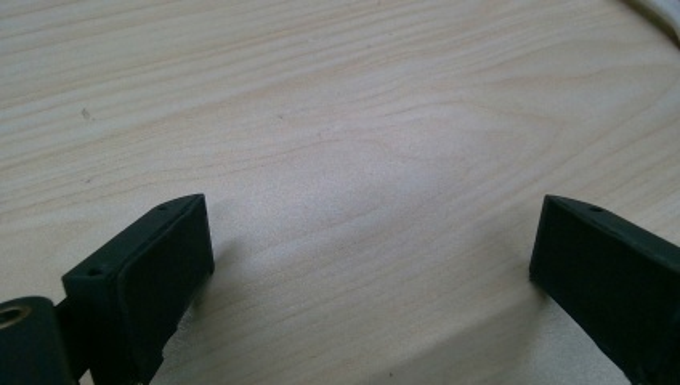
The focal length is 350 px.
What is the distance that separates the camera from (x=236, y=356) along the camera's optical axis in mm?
90

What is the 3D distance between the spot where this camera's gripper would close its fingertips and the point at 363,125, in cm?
3.2

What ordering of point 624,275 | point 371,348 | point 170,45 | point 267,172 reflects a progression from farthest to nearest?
point 170,45 > point 267,172 > point 371,348 > point 624,275

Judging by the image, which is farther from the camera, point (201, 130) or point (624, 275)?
point (201, 130)

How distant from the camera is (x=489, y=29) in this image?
0.472ft

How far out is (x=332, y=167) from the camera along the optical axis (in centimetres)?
11.5

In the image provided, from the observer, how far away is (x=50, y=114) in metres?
0.12

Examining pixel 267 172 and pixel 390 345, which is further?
pixel 267 172

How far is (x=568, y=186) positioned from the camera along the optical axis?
0.368ft

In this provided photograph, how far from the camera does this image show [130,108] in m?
0.12

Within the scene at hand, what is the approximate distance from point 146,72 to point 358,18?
8.8 centimetres

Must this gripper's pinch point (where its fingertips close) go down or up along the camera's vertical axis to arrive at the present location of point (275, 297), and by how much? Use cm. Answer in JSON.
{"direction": "down", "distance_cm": 2.2}

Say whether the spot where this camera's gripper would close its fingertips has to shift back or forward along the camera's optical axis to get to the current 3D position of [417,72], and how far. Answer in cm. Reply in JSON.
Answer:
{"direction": "forward", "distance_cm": 2.0}

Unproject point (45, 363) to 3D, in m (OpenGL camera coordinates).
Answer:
(-0.042, -0.024, -0.050)

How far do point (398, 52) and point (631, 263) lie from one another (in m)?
0.11

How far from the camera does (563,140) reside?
0.394 ft

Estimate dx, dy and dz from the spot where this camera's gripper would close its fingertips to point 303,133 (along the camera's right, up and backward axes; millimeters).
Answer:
(-22, 28, -7)

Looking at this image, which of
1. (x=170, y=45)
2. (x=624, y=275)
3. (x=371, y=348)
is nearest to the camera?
(x=624, y=275)

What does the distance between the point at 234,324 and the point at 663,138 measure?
6.04 inches

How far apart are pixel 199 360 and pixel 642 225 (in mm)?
135

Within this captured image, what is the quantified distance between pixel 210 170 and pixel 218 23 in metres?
0.07

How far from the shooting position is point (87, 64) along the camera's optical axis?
13.4 centimetres

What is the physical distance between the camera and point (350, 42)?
14.0cm

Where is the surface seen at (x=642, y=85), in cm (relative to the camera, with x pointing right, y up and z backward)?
(11.5, 4.1, -13.1)

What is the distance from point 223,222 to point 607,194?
122mm

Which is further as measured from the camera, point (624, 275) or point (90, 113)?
point (90, 113)

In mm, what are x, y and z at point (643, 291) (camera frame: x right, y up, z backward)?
(54, -18, -62)
